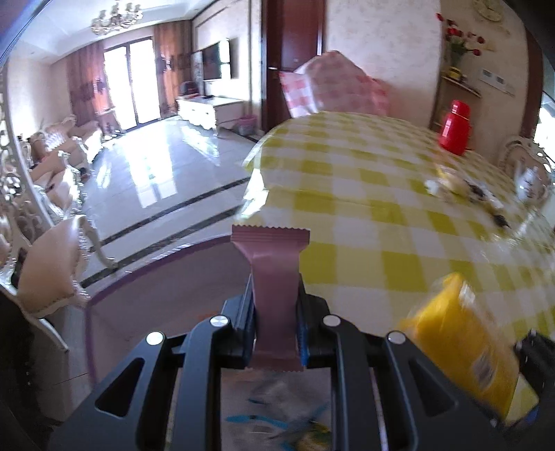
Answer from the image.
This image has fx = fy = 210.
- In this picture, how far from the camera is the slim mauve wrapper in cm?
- 9.2cm
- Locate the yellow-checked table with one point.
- <364, 194>
